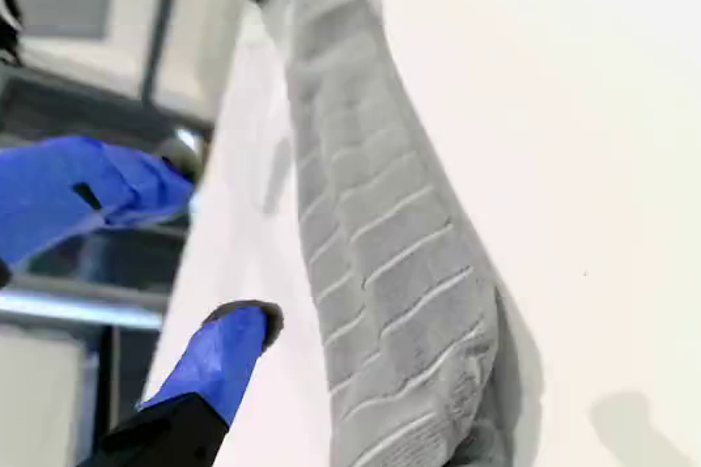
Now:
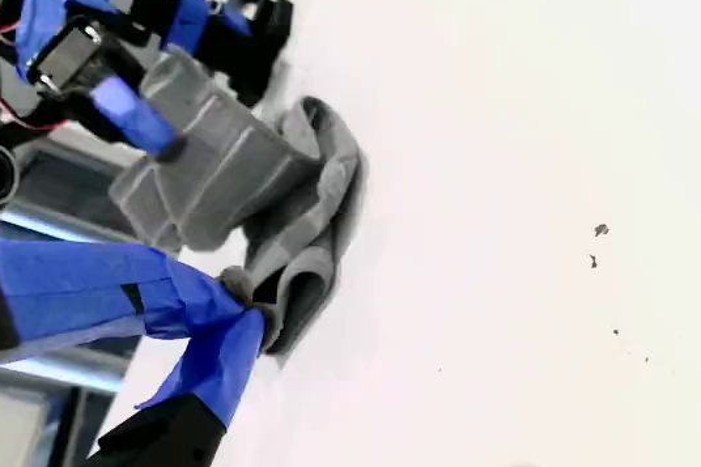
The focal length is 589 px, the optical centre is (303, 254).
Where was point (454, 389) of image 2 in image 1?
[601, 290]
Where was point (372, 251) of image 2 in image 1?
[466, 156]
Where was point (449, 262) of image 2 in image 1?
[574, 157]
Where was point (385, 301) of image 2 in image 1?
[493, 206]
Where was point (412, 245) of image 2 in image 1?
[520, 144]
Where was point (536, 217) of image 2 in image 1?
[690, 98]
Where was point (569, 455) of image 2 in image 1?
out of view
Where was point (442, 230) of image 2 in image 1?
[560, 124]
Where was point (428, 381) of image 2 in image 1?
[565, 284]
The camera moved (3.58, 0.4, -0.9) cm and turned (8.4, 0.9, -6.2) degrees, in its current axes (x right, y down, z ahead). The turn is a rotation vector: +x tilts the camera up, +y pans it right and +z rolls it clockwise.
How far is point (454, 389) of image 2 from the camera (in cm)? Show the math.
In image 1: (601, 290)
Lens distortion: small
With the camera's turn undone = (601, 290) rotated by (-8.4, -0.9, 6.2) degrees = (586, 410)
Disparity in x = 586 - 454 = 132 px
Pixels from centre = 586 - 303 = 283 px
Depth = (focal length × move right - pixels from centre × move ahead) / disparity = (589 × 3.58 - 283 × (-0.9)) / 132 = (2108.62 - (-254.7)) / 132 = 2363.32 / 132 = 17.9 cm
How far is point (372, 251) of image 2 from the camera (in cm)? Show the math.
In image 1: (466, 156)
Lens distortion: small
With the camera's turn undone = (466, 156) rotated by (-8.4, -0.9, 6.2) degrees = (459, 261)
Disparity in x = 459 - 372 = 87 px
Pixels from centre = 459 - 303 = 156 px
Depth = (focal length × move right - pixels from centre × move ahead) / disparity = (589 × 3.58 - 156 × (-0.9)) / 87 = (2108.62 - (-140.4)) / 87 = 2249.02 / 87 = 25.9 cm
